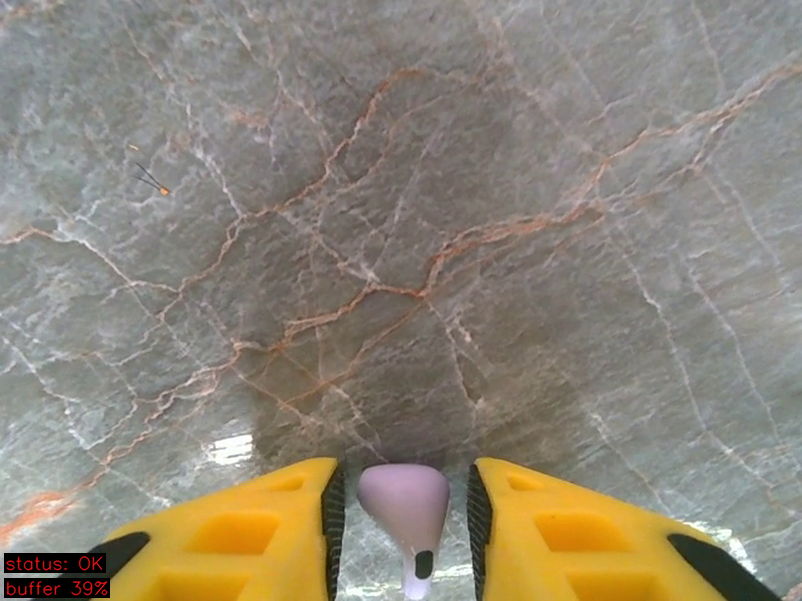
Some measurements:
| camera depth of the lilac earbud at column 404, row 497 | 0.083 m |
